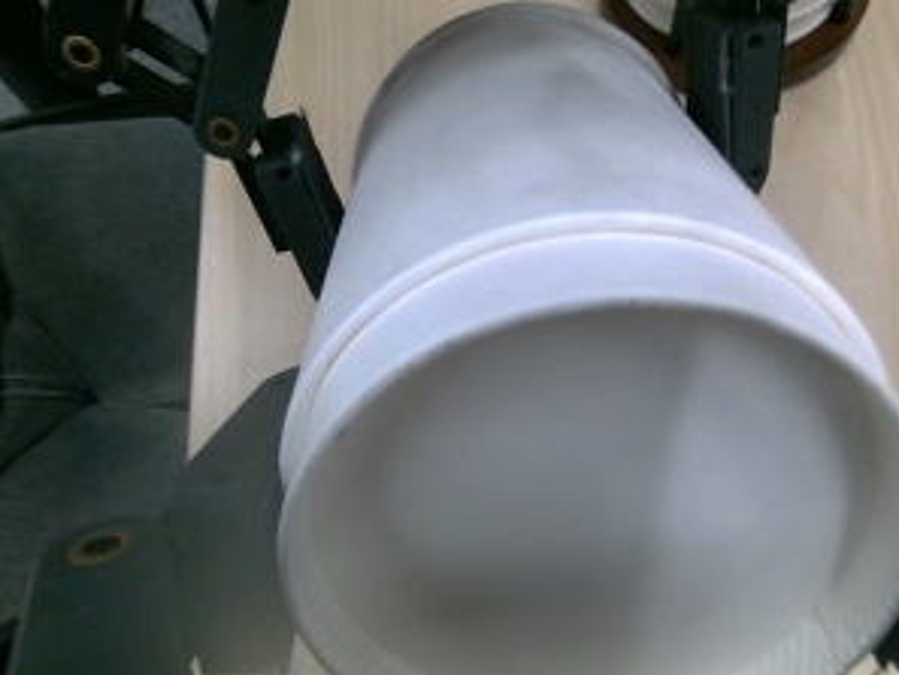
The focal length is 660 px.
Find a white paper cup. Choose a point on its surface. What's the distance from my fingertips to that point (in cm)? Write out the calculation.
Where the fingertips would meet: at (547, 401), depth ≈ 11.2 cm
White paper cup: at (606, 537), depth ≈ 7.0 cm
Ahead = object depth - fingertip depth = 7.0 - 11.2 = -4.2 cm
Right of the fingertips ≈ 0.3 cm
Down from the fingertips ≈ 1.2 cm
Distance = √(ahead² + right² + down²) = √((-4.2)² + 0.3² + 1.2²) = 4.4 cm
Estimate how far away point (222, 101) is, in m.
0.109
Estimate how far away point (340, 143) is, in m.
0.279
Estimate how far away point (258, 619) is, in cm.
7.0
